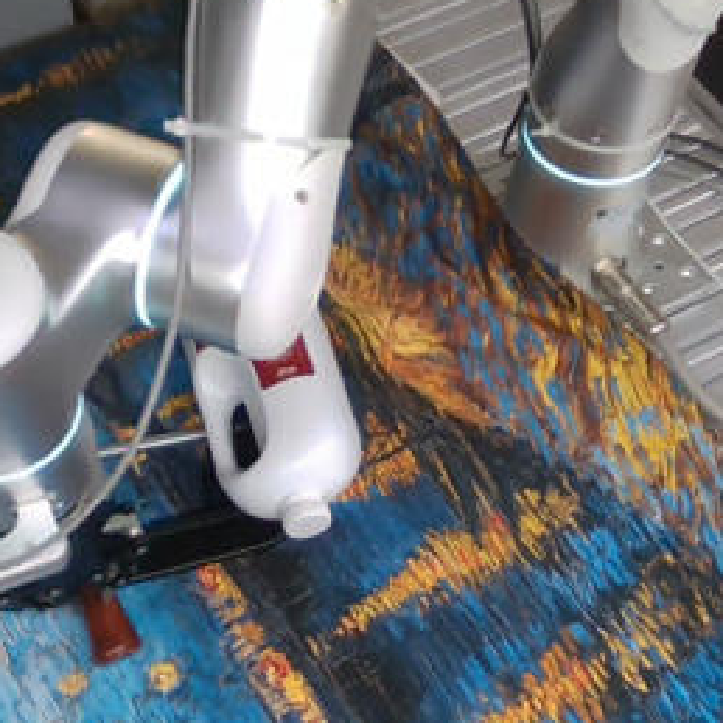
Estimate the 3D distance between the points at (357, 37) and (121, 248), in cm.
16.1
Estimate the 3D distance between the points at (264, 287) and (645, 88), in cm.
49.3
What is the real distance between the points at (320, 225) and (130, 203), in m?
0.101
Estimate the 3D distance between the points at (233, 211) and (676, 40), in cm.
48.1
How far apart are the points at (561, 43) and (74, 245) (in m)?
0.544
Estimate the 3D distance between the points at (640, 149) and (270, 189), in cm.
52.6
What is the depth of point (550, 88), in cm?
106.2
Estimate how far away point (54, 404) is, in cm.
69.3
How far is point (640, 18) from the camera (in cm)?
94.1
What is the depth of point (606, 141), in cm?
106.5
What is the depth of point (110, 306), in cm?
68.7
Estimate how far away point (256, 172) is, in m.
0.665
